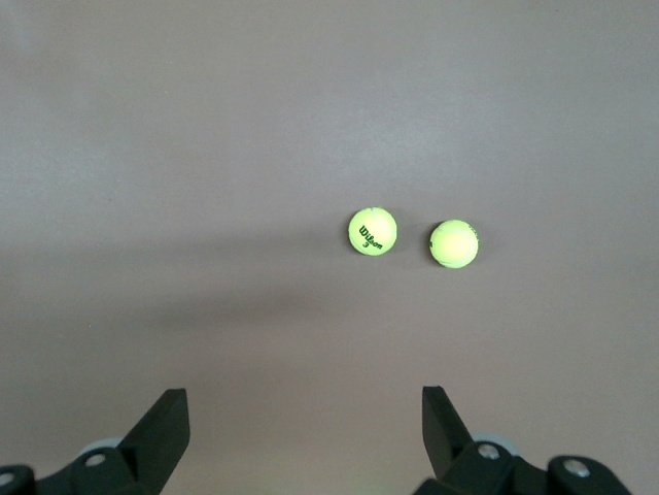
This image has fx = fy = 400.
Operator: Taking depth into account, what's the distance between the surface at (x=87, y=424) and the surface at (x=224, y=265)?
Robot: 360 mm.
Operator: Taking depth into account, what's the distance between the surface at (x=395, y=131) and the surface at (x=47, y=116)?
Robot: 503 mm.
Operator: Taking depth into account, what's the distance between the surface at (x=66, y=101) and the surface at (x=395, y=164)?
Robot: 483 mm.
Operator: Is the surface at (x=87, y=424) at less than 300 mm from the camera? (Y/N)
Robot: N.
